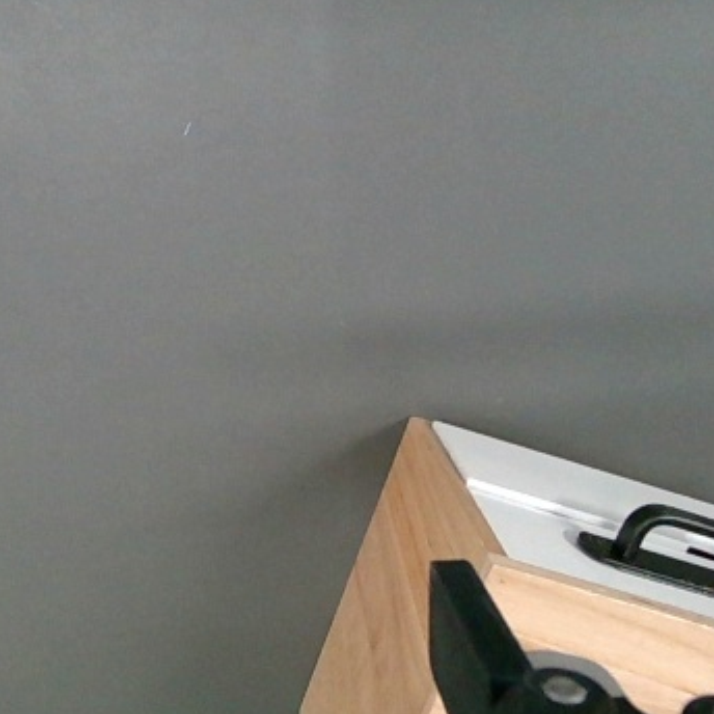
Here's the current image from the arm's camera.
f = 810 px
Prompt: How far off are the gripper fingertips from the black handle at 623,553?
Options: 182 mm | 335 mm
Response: 335 mm

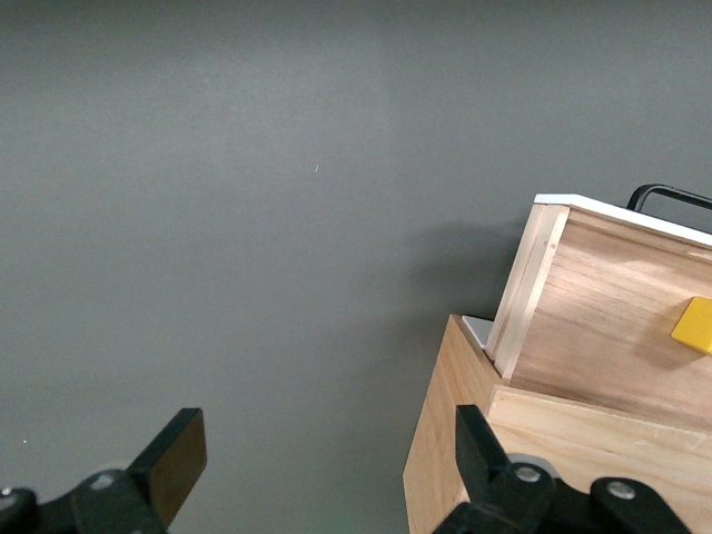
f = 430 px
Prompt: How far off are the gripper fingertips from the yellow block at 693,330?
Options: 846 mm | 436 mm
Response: 436 mm

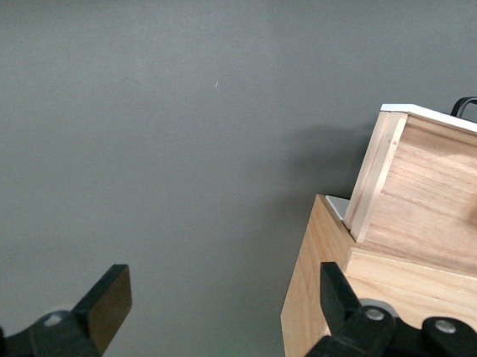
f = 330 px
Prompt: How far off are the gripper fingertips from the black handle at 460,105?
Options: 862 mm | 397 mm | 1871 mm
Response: 397 mm

